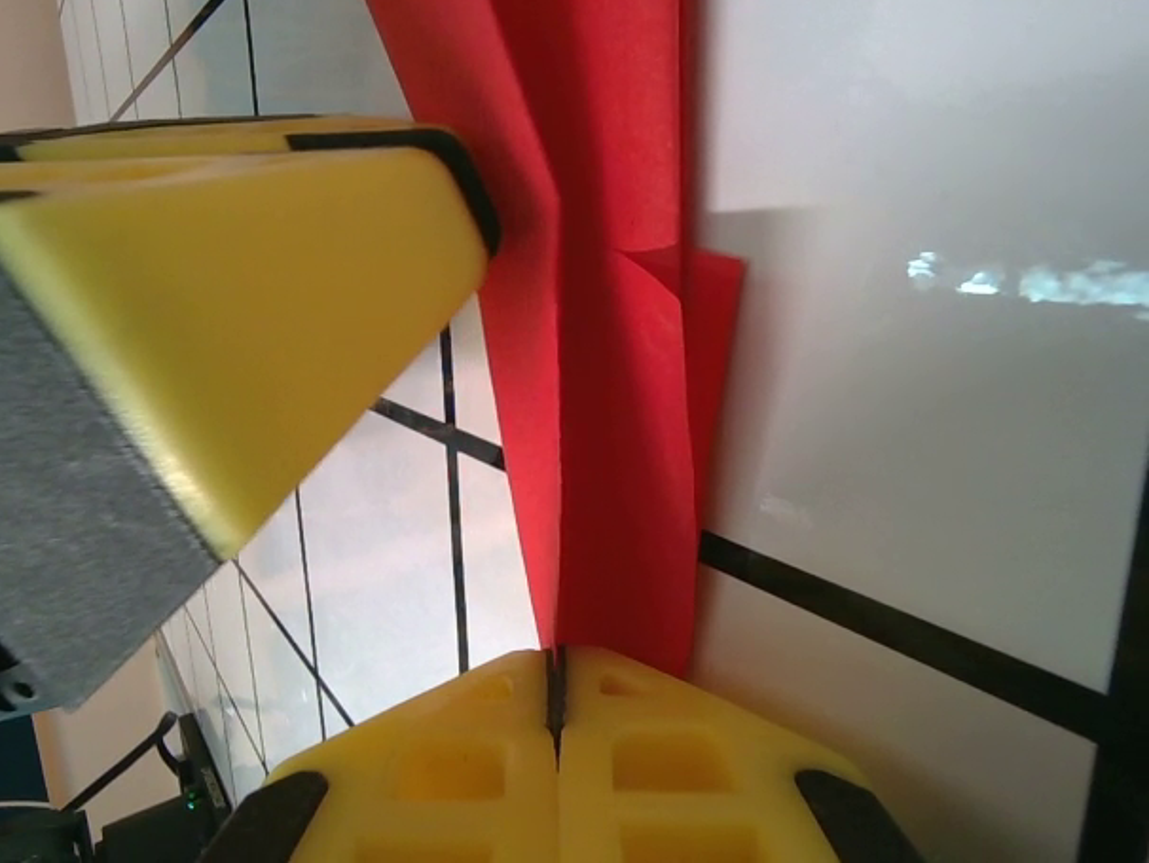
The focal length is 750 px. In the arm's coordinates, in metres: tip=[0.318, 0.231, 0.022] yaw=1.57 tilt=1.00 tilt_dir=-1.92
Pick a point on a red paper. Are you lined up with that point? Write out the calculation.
Red paper: pixel (539, 55)
Spot straight below the gripper: (629, 664)
Error right in the image ≈ 0.000 m
Error up in the image ≈ 0.074 m
Image right, in the arm's axes = (cos(yaw), sin(yaw)) = (cos(1.57), sin(1.57)) = (0.001, 1.000)
Image up, in the arm's axes = (-sin(yaw), cos(yaw)) = (-1.000, 0.001)
Move = error right * image right + error up * image up = 0.000 * (0.001, 1.000) + 0.074 * (-1.000, 0.001) = (-0.074, 0.000) m
Goal = tip + move = (0.318, 0.231) + (-0.074, 0.000) = (0.244, 0.231) m
Length of the move = sqrt((-0.074)^2 + 0.000^2) = 0.074 m
Lined up (within 0.02 m)? 0.074 >= 0.02, so no
